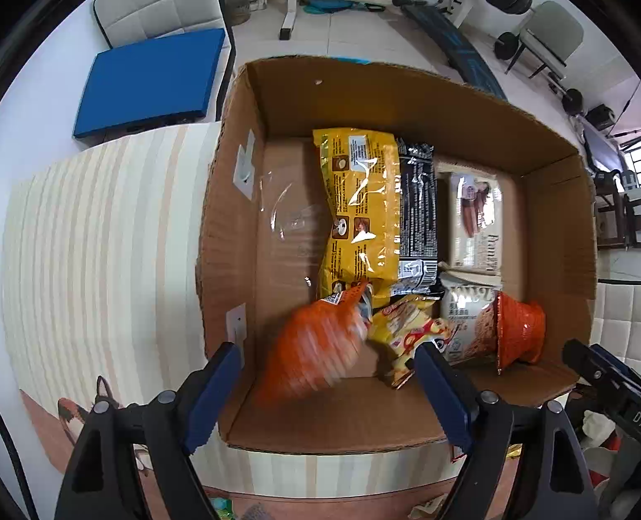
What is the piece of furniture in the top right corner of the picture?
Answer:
A chair
I'd like the distance from the camera to the black wrapper seen at <418, 216>. Measure in centimeters. Just the number.
Answer:
20.2
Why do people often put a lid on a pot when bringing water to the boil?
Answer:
The lid traps heat and steam, so the water boils sooner and uses less energy.
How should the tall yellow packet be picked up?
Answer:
Grip it gently near its top edge and lift it straight up so the packaging doesn't tear.
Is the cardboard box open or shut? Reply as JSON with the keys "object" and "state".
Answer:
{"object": "cardboard box", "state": "open"}
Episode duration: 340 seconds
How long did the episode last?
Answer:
340 seconds
I want to know how far the cardboard box seen at <407, 104> is from the camera. Measure in centimeters. Just the number.
Answer:
17.0
The long yellow bag seen at <357, 216> or the point seen at <312, 349>, farther from camera?
Answer:
long yellow bag
The point at <395, 396> vs the point at <162, 152>: is the first one nearer the camera? (yes/no)
Answer:
yes
